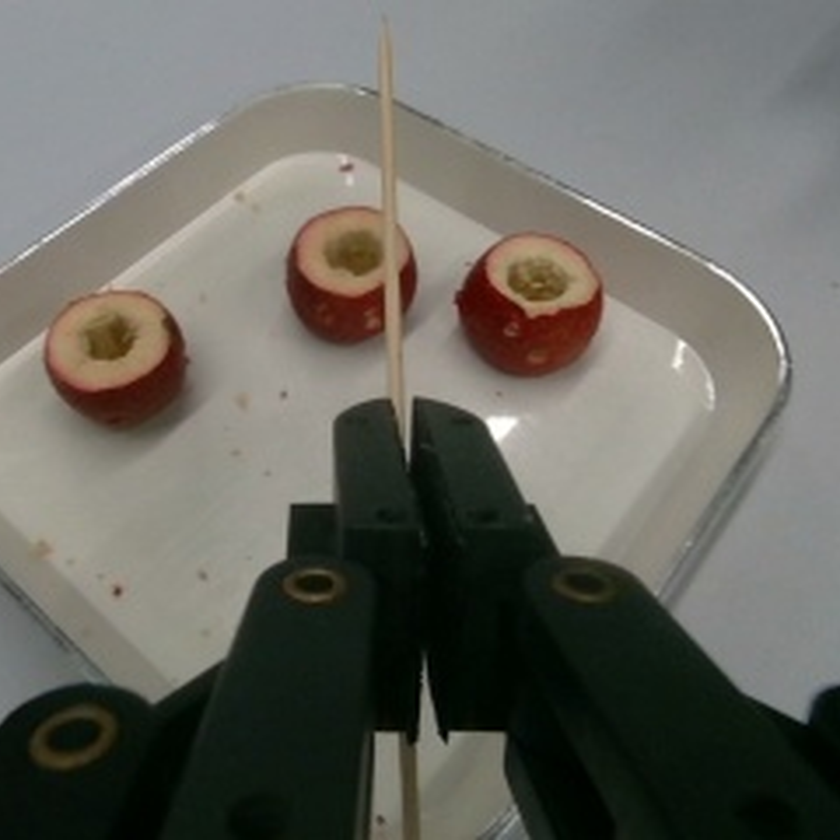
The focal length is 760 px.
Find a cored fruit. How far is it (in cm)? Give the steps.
Position in the image: (530, 299)
Edge pixels: (481, 355), (582, 253)
Span in the image = √((582 − 481)² + (355 − 253)²) = 144 px
Physical span ≈ 3.2 cm
Depth = focal length × physical span / span in the image = 760 × 3.2 / 144 = 16.9 cm
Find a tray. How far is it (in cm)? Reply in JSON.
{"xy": [124, 523], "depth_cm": 15.6}
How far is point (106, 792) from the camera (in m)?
0.051
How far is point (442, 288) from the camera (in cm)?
18.8
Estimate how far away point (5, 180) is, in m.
0.216
